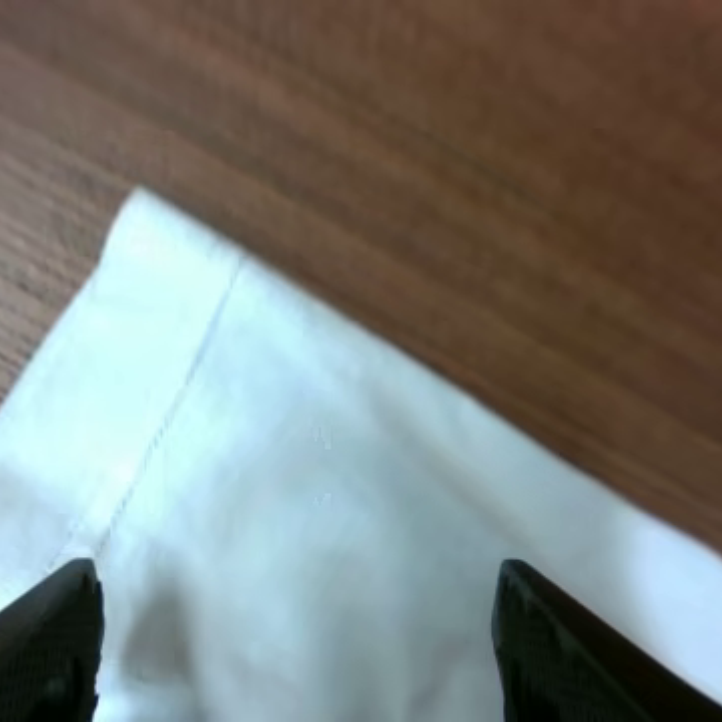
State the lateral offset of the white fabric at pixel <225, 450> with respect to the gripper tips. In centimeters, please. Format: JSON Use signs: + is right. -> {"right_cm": -1.5}
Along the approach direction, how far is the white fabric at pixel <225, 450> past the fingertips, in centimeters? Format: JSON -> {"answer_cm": 3.9}
